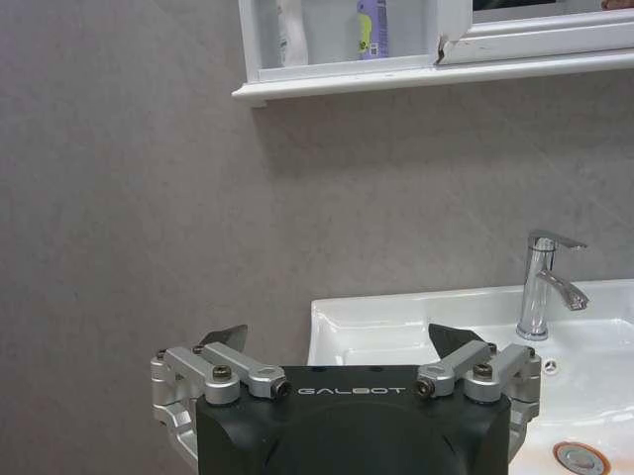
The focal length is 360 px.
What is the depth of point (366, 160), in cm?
62.6
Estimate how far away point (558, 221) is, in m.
0.643
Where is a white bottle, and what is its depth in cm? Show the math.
Pixel: (293, 48)
Edge pixels: (280, 33), (304, 31)
Size in pixels = √((304 − 280)² + (33 − 31)²) = 24 px
Real size ≈ 3.7 cm
Distance from the camera = focal length × real size / size in pixels = 360 × 3.7 / 24 = 55.5 cm
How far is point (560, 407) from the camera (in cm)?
58.0
